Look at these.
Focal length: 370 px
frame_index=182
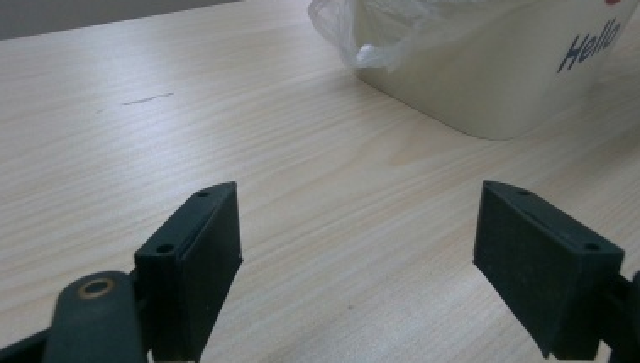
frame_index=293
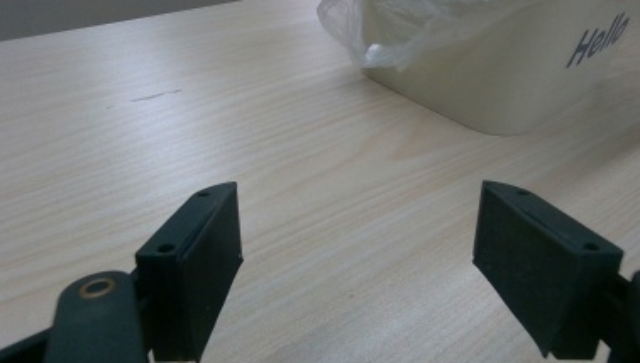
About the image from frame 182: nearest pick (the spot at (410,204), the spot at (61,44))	spot at (410,204)
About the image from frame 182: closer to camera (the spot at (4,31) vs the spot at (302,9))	spot at (302,9)
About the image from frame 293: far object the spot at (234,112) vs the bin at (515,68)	spot at (234,112)
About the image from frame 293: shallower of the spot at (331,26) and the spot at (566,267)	spot at (566,267)
